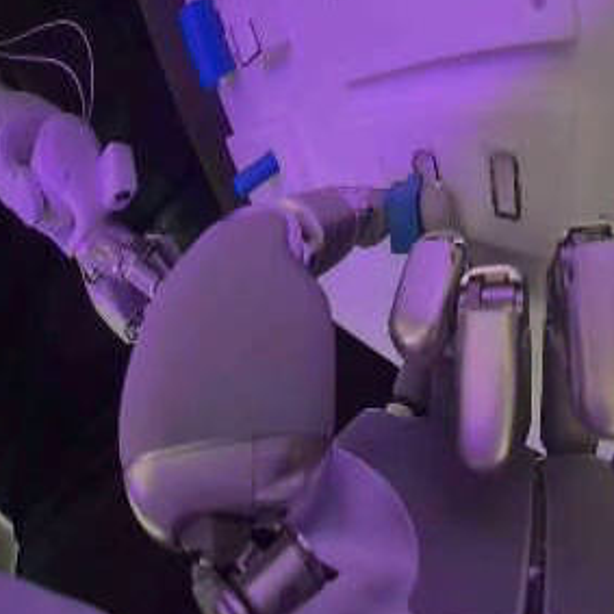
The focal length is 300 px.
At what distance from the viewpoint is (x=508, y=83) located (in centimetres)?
6.8

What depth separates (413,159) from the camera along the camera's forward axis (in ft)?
0.397

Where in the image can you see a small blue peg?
(406, 213)

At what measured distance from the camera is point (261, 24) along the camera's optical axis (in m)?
0.141

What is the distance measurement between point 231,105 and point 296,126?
127mm

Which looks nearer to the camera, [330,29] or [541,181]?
[541,181]

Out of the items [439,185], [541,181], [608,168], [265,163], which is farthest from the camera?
[265,163]

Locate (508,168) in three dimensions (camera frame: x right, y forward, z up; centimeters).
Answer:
(7.4, 8.4, 4.0)

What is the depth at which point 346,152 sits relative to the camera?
162 millimetres

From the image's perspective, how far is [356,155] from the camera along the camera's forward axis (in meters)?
0.154

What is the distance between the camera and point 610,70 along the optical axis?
1.52 inches

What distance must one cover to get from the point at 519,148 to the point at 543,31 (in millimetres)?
36

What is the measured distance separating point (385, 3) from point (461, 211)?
0.261ft

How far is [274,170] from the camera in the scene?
0.230 meters

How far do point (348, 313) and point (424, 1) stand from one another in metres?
0.240

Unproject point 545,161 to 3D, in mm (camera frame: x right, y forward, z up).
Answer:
(80, 71, 38)

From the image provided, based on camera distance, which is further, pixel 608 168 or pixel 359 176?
pixel 359 176

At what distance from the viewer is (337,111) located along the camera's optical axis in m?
0.150
